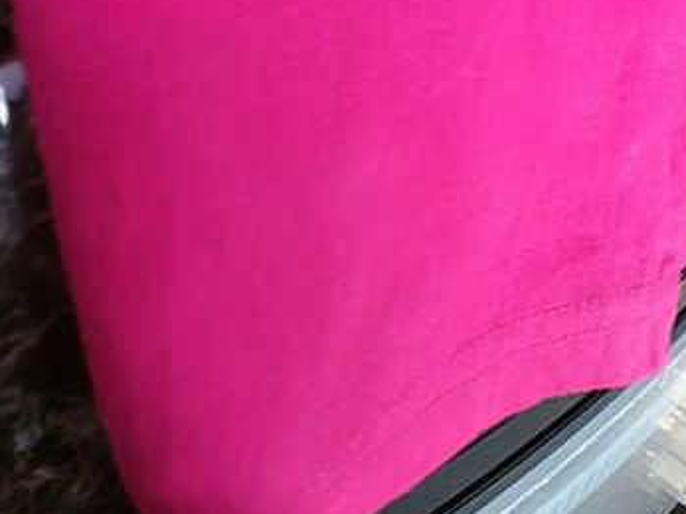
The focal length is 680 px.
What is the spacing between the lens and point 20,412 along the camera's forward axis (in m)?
0.07

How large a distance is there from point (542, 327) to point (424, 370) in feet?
0.11

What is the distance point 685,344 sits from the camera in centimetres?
24.3

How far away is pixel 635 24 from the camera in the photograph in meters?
0.10

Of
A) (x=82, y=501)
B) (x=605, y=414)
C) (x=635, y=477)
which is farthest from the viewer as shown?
(x=635, y=477)

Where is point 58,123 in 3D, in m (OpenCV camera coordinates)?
(-0.022, -0.010, 0.049)

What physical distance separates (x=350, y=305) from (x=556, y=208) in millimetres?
46

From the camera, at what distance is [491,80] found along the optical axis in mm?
80

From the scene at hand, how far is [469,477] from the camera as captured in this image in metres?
0.16

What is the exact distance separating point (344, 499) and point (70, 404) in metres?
0.05

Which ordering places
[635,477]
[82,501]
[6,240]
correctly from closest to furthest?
[6,240]
[82,501]
[635,477]

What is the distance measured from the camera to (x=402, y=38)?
6.7 cm

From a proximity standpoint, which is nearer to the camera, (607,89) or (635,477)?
(607,89)

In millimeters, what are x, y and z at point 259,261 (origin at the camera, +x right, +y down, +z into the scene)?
(-8, 0, 65)

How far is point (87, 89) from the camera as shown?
4.8cm

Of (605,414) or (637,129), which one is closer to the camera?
(637,129)

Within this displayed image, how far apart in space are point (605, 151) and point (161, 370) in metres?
0.08

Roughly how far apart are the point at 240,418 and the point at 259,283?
1.6 centimetres

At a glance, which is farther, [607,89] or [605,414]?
[605,414]

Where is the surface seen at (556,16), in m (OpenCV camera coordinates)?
(0.030, -0.031, 0.084)

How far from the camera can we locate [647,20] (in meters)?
0.10

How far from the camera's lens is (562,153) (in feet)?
0.33
